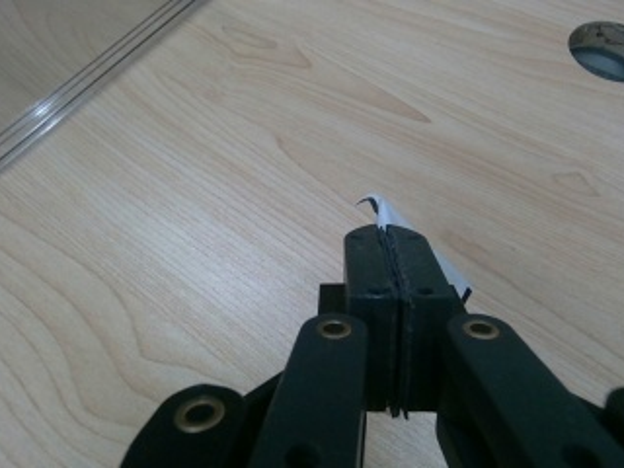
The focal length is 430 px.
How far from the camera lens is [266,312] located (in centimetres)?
16.8

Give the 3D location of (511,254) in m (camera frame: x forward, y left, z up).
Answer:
(0.171, -0.084, -0.009)

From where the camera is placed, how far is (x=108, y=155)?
0.686 feet

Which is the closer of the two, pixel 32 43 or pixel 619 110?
pixel 619 110

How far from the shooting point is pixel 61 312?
0.570 ft

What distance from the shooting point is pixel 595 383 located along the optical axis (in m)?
0.146

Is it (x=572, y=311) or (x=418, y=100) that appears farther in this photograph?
(x=418, y=100)

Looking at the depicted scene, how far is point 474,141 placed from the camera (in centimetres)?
19.9

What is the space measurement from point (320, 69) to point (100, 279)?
14.8 centimetres

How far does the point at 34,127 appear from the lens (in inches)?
8.58

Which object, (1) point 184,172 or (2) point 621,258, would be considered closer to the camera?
(2) point 621,258

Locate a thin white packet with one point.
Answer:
[381,207]

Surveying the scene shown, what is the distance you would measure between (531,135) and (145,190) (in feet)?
0.605

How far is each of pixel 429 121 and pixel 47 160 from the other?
184mm

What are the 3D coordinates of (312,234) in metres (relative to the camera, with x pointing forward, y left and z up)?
(0.182, -0.001, 0.000)

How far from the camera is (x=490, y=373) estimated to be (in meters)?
0.059

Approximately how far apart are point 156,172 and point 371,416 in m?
0.142

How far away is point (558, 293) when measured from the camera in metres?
0.162
